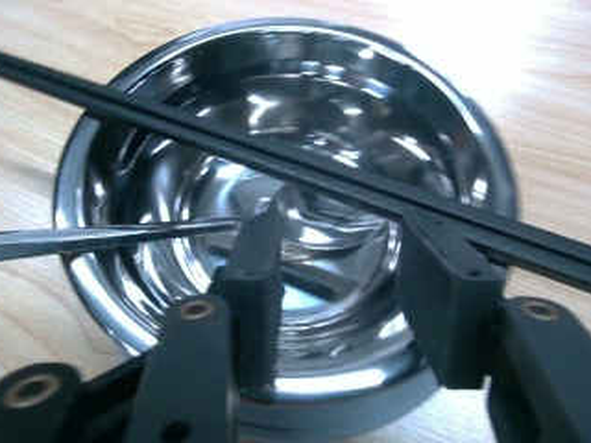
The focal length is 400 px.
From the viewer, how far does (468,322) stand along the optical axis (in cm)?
6.9

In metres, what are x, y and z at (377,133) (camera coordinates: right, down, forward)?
(0.033, -0.035, 0.160)

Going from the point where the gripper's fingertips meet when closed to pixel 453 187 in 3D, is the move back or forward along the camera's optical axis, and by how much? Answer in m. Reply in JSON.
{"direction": "forward", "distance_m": 0.023}

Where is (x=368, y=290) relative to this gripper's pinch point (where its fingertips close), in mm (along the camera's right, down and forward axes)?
(15, 19, 33)

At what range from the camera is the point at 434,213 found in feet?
0.305

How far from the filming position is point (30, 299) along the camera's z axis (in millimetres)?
149

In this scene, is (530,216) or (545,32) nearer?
(530,216)

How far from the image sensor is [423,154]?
0.488 feet

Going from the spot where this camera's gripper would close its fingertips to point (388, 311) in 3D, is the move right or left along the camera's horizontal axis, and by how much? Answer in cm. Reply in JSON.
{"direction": "right", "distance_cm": 1.9}

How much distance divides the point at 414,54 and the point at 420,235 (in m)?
0.094

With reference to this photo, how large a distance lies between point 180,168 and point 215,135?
0.043 metres

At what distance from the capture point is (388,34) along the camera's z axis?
23.3 cm

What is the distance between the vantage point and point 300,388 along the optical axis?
93 mm

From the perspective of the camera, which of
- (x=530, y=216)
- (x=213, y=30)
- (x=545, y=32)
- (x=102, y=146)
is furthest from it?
(x=545, y=32)

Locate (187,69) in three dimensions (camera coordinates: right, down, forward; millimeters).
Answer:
(-39, -56, 148)

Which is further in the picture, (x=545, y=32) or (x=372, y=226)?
(x=545, y=32)

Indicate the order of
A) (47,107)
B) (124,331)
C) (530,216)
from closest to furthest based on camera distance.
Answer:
(124,331) < (530,216) < (47,107)

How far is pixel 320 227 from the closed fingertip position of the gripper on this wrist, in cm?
3.9

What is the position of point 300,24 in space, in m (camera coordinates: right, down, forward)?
(0.002, -0.076, 0.154)

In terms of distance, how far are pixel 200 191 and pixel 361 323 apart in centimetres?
7.9

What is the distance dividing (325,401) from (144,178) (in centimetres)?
9.6

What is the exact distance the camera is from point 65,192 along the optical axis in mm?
113

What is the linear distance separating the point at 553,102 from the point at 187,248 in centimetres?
20.2

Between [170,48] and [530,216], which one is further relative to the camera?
[530,216]

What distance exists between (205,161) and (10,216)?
0.084 meters

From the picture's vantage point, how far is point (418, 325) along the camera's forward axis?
8.6 centimetres

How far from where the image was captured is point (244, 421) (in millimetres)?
127
